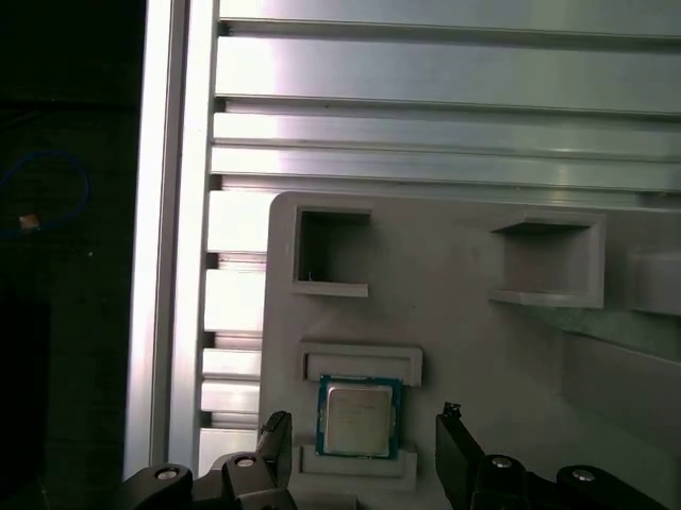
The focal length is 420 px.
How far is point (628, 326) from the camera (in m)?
0.204
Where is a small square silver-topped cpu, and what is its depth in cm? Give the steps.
Location: (358, 414)
Edge pixels: (320, 415), (395, 419)
Apparent span = sqrt((395 - 320)^2 + (419 - 415)^2) = 75 px
True span: about 3.4 cm
Depth = focal length * true span / apparent span = 420 * 3.4 / 75 = 19.0 cm
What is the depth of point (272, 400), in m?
0.205
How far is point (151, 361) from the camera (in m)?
0.212
